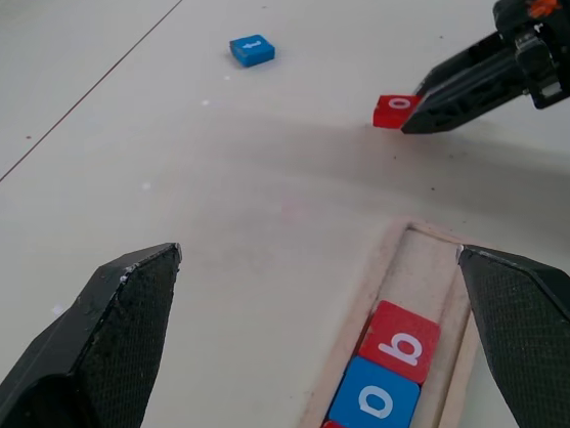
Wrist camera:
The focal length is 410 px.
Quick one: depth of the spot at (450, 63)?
approximately 25.7 centimeters
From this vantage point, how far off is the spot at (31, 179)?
approximately 25.3 centimeters
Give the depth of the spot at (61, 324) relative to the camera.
approximately 6.3 centimeters
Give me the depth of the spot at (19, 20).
approximately 37.8 centimeters
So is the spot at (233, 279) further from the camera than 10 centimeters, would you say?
yep
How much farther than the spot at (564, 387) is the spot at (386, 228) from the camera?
approximately 16.4 centimeters
